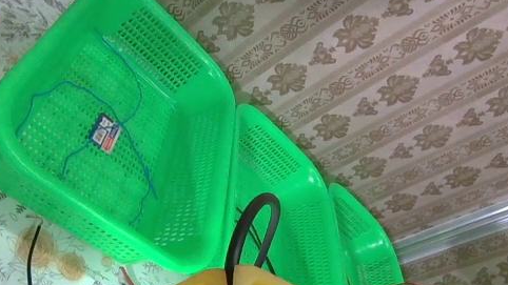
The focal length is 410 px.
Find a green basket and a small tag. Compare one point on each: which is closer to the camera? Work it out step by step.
Green basket: pixel (116, 59), depth ≈ 62.1 cm
Small tag: pixel (106, 130), depth ≈ 53.0 cm
Comparison: 53.0 < 62.1
Answer: small tag
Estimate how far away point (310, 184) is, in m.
0.765
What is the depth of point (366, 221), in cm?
88.6
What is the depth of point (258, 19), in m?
0.647
